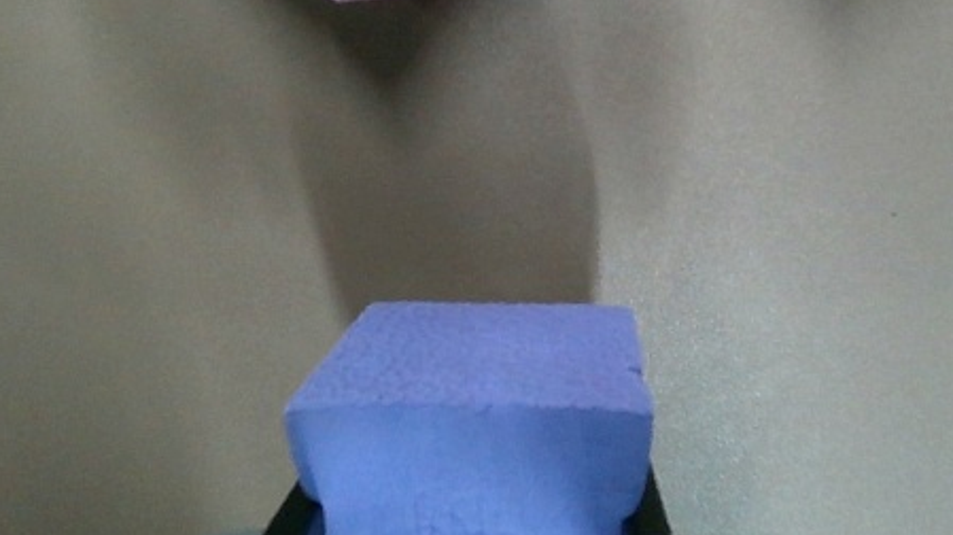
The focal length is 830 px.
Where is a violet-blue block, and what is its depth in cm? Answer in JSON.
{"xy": [472, 436], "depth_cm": 12.8}
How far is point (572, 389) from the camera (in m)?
0.133
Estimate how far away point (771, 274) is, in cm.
21.3
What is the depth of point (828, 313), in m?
0.215
